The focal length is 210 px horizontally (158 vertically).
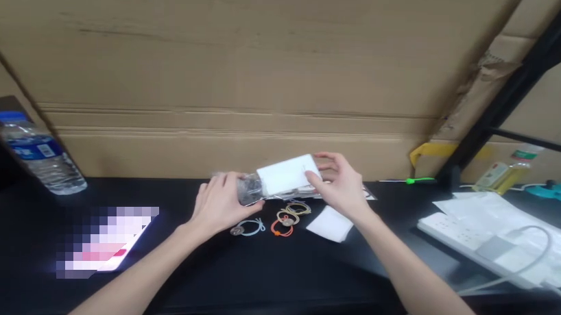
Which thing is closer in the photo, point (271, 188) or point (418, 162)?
point (271, 188)

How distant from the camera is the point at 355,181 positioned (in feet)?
1.068

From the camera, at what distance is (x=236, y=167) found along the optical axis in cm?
55.8

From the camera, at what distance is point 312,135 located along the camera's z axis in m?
0.543

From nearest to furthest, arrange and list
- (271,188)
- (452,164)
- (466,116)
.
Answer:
(271,188), (466,116), (452,164)

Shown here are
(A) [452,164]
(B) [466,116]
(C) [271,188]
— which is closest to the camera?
(C) [271,188]

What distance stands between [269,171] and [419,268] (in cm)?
29.1

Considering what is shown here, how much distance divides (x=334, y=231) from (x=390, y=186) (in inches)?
13.51

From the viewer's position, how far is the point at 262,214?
0.427 m

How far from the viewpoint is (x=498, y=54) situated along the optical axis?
17.83 inches

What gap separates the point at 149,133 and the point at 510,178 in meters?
0.960

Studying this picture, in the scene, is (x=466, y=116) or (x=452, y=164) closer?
(x=466, y=116)

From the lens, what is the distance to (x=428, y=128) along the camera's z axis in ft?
1.887

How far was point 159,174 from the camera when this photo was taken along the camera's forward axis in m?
0.565

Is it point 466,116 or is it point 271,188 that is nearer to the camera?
point 271,188

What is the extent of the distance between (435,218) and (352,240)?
0.199 meters

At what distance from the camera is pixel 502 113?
0.497 meters

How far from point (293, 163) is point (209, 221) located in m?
0.191

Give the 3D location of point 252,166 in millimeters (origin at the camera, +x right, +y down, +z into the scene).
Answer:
(-74, 32, 560)

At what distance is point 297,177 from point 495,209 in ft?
1.606

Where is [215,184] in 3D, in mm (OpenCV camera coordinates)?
(-113, 62, 366)

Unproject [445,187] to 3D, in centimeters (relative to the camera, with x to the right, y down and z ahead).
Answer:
(47.0, 11.1, 58.4)

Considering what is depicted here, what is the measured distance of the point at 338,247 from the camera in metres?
0.355
